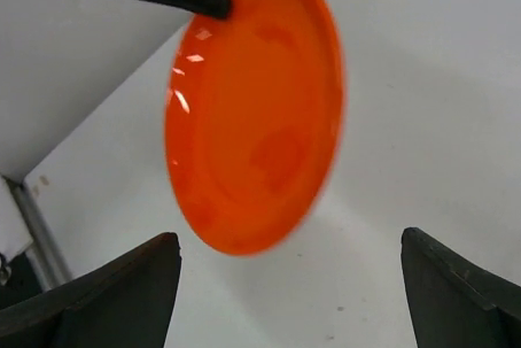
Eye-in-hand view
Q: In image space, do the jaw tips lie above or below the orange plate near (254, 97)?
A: Below.
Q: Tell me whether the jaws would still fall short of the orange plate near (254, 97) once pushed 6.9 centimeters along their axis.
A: Yes.
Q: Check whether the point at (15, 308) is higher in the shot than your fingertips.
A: No.
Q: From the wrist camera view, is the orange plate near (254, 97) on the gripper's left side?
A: Yes.
